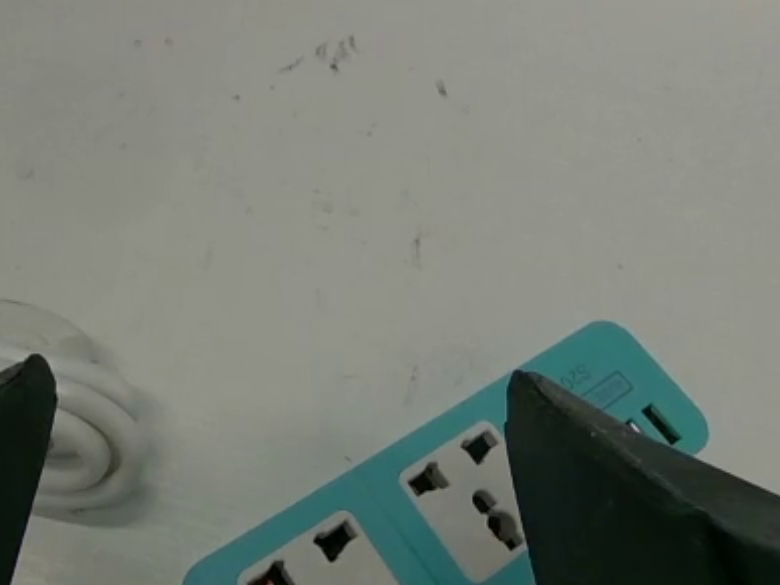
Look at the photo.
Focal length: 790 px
Please report the distance between the fingertips and the teal power strip seen at x=413, y=559.
[A] 44mm
[B] 74mm
[C] 212mm
[D] 125mm
[B] 74mm

